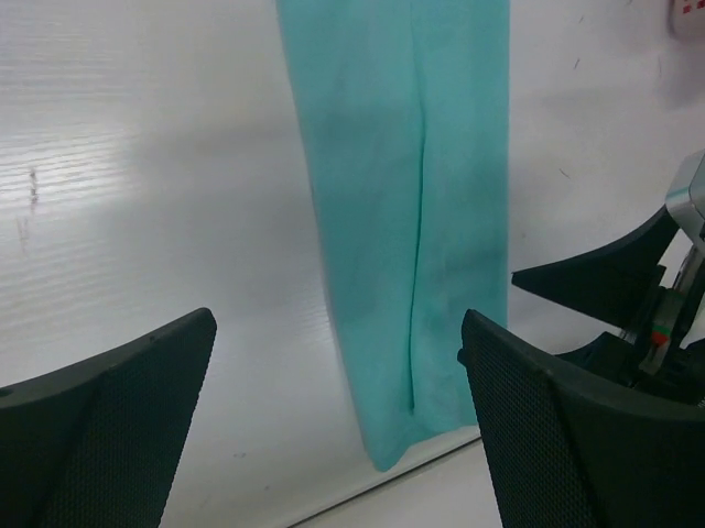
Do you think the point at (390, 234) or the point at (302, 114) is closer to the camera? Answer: The point at (302, 114) is closest.
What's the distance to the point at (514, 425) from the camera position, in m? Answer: Maybe 0.099 m.
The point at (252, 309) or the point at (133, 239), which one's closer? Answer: It looks like the point at (133, 239) is nearer.
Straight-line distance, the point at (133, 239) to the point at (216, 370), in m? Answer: I'd say 0.105 m.
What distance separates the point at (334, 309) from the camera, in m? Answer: Depth: 0.330 m.
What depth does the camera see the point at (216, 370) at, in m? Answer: About 0.303 m.
